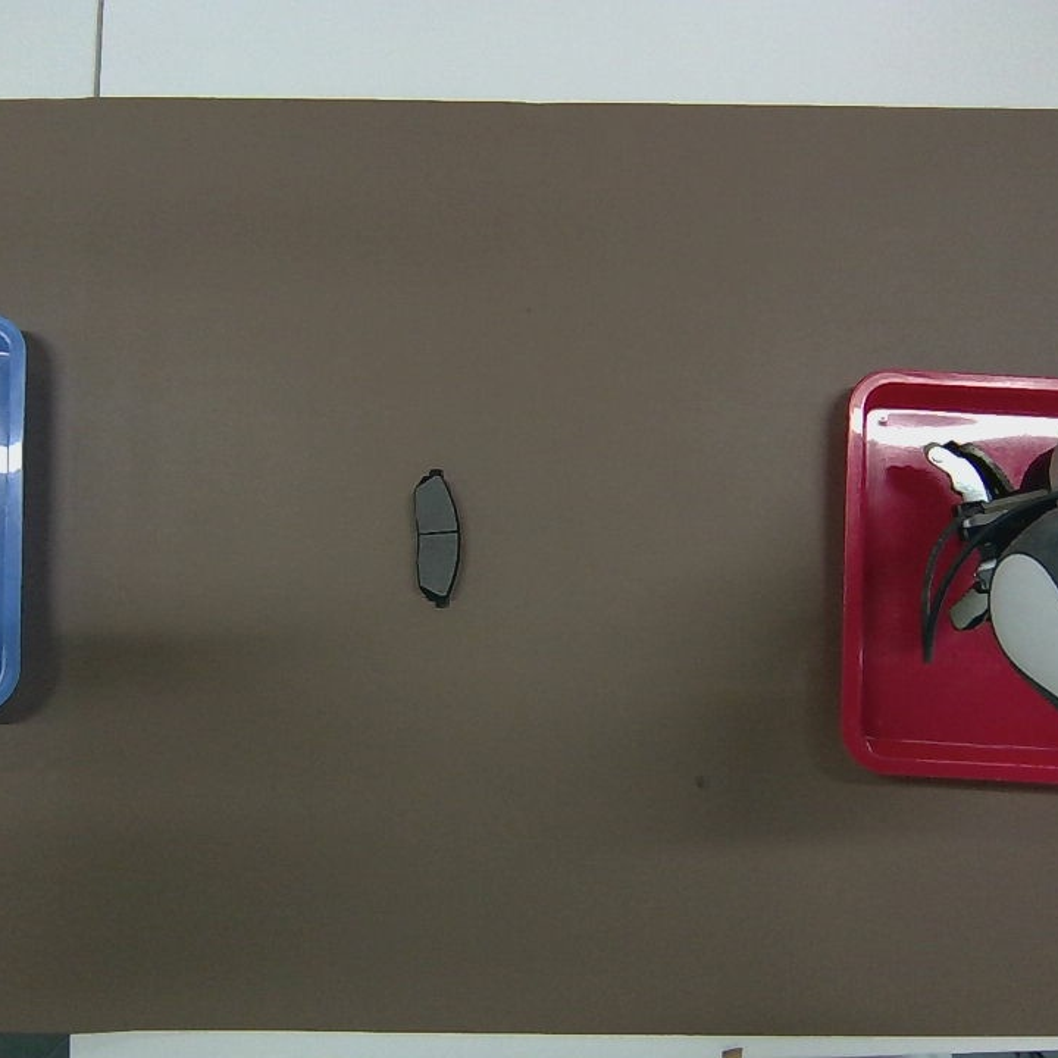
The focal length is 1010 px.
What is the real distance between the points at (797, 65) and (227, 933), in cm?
89.8
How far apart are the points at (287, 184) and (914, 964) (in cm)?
84.5
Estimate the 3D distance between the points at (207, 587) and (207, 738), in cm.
12.6
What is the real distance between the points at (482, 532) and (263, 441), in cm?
20.7
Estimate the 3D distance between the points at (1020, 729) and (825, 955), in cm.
24.8
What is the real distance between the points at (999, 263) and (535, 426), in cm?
43.1
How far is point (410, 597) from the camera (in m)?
0.851
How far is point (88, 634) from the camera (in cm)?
84.2
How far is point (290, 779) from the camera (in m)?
0.837
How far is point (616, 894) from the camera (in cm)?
82.1
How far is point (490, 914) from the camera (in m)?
0.818
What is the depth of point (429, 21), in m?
0.915
